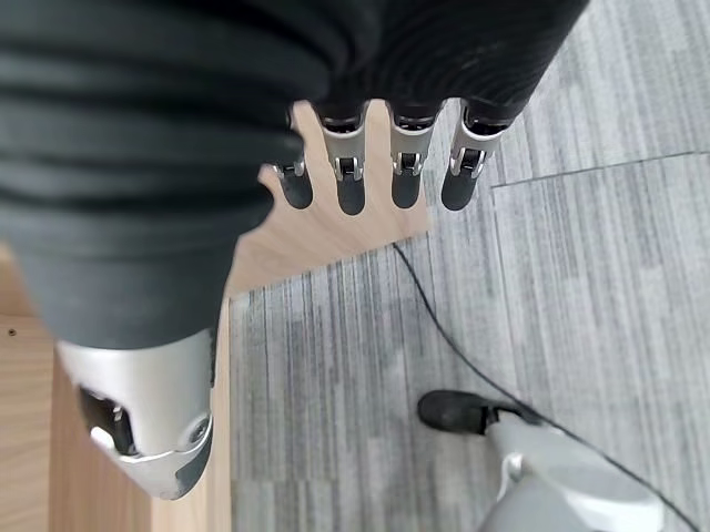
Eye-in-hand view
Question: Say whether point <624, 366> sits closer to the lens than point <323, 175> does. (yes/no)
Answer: no

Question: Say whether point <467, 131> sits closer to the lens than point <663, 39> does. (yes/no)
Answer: yes

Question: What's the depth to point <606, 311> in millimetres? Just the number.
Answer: 541

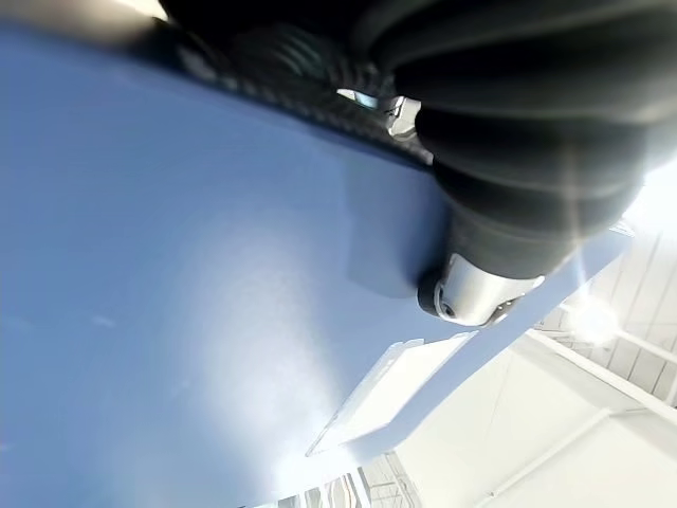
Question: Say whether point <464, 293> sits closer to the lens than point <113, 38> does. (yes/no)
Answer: no

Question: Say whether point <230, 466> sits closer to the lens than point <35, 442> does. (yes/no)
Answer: no

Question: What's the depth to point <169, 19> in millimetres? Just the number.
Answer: 60

